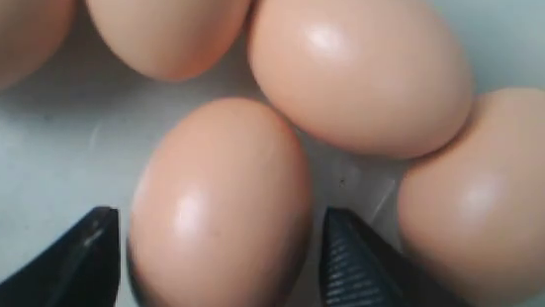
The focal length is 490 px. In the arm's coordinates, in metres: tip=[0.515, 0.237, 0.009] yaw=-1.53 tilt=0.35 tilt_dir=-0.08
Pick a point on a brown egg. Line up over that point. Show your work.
Brown egg: at (361, 63)
Going straight down, the gripper lands at: (224, 241)
Gap right in the picture ≈ 0.028 m
Gap up in the picture ≈ 0.043 m
Picture right, in the arm's axes = (cos(yaw), sin(yaw)) = (cos(-1.53), sin(-1.53)) = (0.041, -0.999)
Picture up, in the arm's axes = (-sin(yaw), cos(yaw)) = (0.999, 0.041)
Move = gap right * picture right + gap up * picture up = 0.028 * (0.041, -0.999) + 0.043 * (0.999, 0.041) = (0.044, -0.026) m
New position = tip + move = (0.515, 0.237) + (0.044, -0.026) = (0.559, 0.211) m
Length of the move = sqrt(0.044^2 + (-0.026)^2) = 0.051 m
Lined up to begin with (within 0.02 m)? 0.051 >= 0.02, so no
